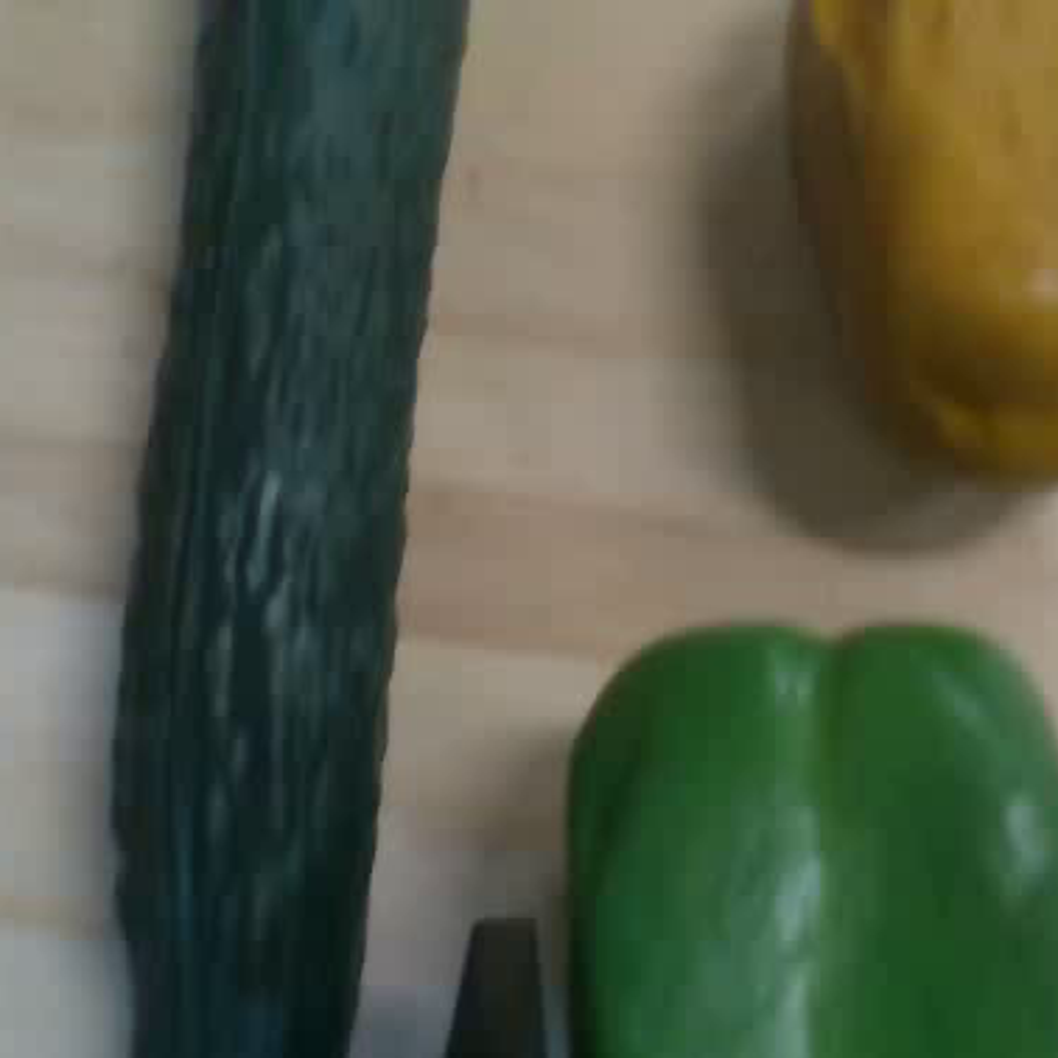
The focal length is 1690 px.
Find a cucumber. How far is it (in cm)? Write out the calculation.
Location: (275, 463)
Endpoints: (136, 547), (398, 576)
Apparent span = √((398 - 136)² + (576 - 547)²) = 264 px
Real span ≈ 3.4 cm
Depth = focal length × real span / apparent span = 1690 × 3.4 / 264 = 21.8 cm
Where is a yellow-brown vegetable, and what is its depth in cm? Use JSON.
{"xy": [1009, 160], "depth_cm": 20.5}
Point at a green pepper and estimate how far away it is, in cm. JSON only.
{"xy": [849, 1006], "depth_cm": 17.4}
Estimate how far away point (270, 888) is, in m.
0.209
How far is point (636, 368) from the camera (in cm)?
25.3
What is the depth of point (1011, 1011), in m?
0.175
